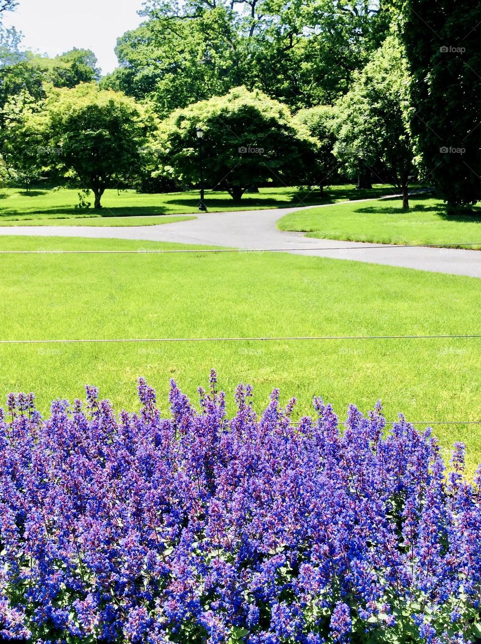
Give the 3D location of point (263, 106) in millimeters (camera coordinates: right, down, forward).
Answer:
(1422, -13105, 33562)

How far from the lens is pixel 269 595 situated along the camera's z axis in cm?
261

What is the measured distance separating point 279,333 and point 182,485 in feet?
17.3

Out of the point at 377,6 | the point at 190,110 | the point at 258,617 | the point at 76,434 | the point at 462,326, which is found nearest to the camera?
the point at 258,617

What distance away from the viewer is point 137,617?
2525 millimetres

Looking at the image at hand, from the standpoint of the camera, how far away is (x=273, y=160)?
111 feet

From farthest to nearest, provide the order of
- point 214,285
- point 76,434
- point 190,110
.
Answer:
point 190,110 > point 214,285 > point 76,434

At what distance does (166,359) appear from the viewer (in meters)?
7.54

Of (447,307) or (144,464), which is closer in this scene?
(144,464)

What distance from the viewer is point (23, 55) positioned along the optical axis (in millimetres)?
57531

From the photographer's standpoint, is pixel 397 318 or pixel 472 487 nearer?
pixel 472 487

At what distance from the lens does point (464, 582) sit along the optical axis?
8.87ft

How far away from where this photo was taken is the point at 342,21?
44469 millimetres

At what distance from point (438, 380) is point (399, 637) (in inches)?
175

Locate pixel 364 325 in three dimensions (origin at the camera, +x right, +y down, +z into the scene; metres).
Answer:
(1.94, 0.06, 8.63)

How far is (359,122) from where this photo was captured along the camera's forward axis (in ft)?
86.4

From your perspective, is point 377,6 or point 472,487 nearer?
point 472,487

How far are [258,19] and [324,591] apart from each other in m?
52.6

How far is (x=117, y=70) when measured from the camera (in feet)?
213

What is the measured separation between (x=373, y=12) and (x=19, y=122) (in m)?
30.6

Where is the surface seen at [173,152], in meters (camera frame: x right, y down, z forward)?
(-4.19, -10.59, 34.44)

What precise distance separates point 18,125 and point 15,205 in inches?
307

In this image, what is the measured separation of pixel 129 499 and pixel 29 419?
5.92 feet
